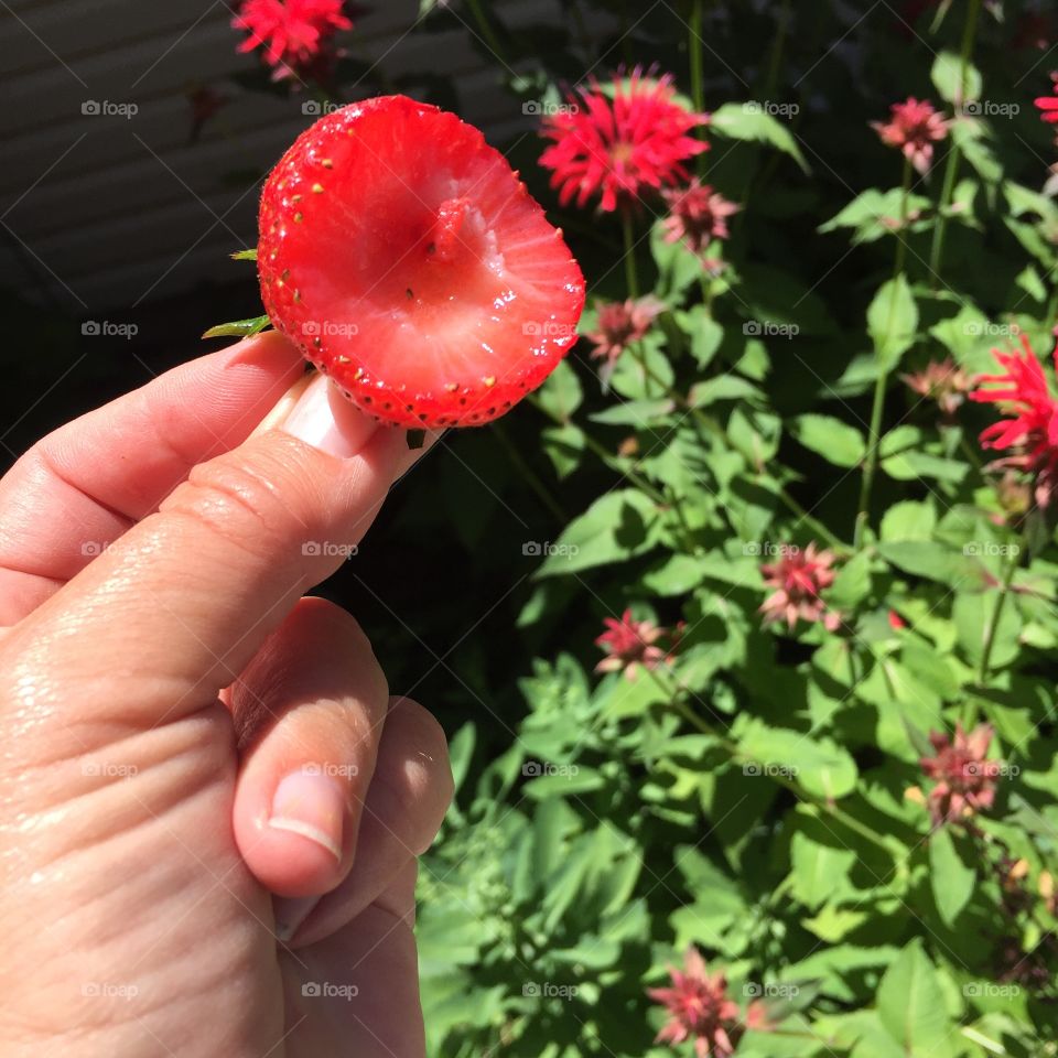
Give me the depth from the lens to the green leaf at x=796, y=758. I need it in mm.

Roughly 578 millimeters from the viewpoint.

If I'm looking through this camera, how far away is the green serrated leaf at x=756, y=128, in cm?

The depth is 59 centimeters.

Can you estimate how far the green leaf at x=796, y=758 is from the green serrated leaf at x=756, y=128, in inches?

Around 9 inches, point to point.

